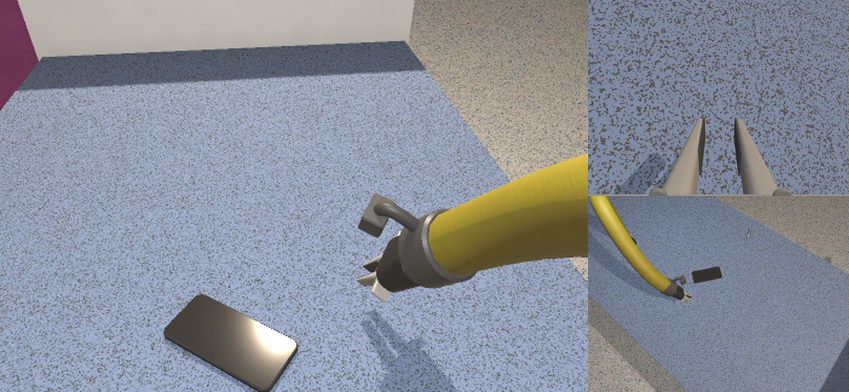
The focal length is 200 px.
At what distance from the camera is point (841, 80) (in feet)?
0.661

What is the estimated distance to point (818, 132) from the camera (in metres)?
0.180

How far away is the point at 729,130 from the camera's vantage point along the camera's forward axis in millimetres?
161

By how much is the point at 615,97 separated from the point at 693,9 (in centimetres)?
9.9

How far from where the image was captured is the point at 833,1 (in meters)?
0.226

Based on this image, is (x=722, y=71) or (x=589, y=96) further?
(x=722, y=71)

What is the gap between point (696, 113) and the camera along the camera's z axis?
157mm

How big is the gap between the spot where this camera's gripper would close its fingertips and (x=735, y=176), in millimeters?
56

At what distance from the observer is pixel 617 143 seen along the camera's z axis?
0.455ft

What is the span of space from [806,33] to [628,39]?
0.167m

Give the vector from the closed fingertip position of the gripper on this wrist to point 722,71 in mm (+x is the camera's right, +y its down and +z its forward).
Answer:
(2, -40, 54)

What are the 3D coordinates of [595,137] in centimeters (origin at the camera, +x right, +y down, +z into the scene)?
(-8.3, 2.6, 13.6)

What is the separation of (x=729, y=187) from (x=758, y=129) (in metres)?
0.050

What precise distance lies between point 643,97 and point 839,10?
22.6 cm

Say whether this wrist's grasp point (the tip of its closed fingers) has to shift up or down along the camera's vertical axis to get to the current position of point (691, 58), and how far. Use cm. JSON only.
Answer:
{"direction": "up", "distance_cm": 5.0}

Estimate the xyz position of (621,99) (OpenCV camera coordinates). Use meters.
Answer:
(-0.070, 0.001, 0.146)

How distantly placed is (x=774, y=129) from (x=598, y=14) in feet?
0.549

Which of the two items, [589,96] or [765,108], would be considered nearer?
[589,96]

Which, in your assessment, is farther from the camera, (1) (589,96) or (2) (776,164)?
(2) (776,164)

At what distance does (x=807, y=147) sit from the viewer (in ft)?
0.570

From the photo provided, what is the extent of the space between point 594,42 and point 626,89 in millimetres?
43

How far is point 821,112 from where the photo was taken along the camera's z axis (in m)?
0.186

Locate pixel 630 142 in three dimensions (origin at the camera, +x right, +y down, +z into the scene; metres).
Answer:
(-0.061, 0.031, 0.141)

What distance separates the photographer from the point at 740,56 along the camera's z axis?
179 millimetres

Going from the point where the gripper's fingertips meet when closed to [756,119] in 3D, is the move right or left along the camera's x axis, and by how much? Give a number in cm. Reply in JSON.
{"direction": "right", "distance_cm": 3.1}
